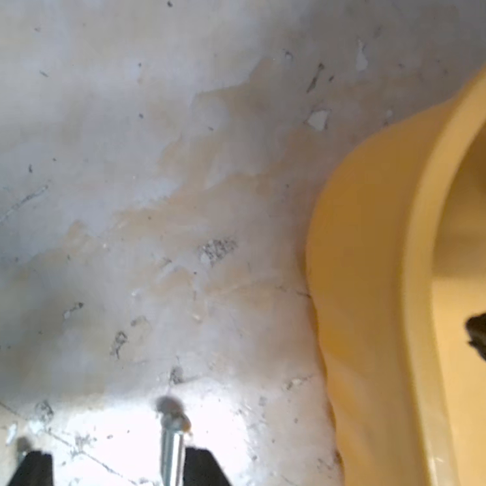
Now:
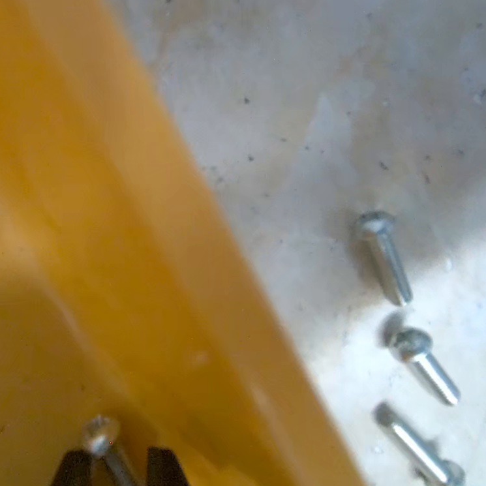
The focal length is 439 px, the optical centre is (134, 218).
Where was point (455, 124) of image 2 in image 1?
out of view
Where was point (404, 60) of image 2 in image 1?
out of view
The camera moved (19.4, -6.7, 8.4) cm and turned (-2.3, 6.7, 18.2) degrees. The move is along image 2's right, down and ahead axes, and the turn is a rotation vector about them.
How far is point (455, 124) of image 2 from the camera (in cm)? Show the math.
Match in image 1: out of view, so can't triangulate
Depth by eye ≈ 10.9 cm
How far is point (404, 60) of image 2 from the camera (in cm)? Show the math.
Match in image 1: out of view, so can't triangulate
Depth by eye ≈ 10.6 cm
